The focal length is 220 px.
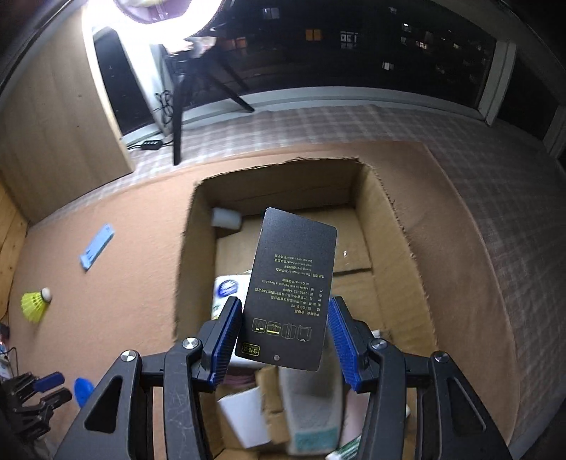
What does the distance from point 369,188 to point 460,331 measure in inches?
7.22

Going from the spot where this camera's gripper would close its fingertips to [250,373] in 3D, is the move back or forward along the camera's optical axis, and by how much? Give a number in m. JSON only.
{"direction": "forward", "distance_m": 0.023}

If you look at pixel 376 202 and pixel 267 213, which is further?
pixel 376 202

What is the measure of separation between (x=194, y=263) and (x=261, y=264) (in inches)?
3.43

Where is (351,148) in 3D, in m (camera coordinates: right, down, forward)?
(0.104, -0.150, 0.306)

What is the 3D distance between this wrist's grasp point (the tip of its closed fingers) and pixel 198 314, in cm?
8.5

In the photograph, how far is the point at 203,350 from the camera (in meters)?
0.071

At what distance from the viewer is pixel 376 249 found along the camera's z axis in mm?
194

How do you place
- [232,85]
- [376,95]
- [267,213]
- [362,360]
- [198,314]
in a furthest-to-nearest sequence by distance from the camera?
[376,95]
[232,85]
[198,314]
[267,213]
[362,360]

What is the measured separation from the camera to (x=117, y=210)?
0.293 meters

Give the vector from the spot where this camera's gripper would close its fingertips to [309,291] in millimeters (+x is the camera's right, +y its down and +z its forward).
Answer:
(13, -11, -11)

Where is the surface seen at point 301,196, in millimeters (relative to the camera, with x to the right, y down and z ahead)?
(19, -52, 232)

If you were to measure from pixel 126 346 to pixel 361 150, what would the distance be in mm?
420

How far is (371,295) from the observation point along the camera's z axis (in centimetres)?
19.2

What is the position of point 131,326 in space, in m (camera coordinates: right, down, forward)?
(-0.180, 0.096, 0.198)

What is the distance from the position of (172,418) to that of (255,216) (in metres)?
0.221

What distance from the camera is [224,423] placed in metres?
0.144

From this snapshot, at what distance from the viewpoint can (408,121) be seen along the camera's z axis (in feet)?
1.177

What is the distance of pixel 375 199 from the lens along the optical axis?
0.621 ft

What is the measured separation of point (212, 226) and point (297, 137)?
220 mm

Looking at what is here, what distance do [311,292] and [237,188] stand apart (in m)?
0.143

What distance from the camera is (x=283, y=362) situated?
0.105 meters

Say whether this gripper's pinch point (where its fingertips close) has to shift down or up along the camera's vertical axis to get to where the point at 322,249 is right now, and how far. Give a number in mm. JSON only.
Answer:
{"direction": "up", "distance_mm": 34}

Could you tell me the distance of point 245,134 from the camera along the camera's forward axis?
0.356 m

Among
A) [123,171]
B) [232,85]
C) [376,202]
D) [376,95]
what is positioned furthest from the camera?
[376,95]

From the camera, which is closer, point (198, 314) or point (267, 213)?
point (267, 213)

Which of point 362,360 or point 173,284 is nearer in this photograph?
point 362,360
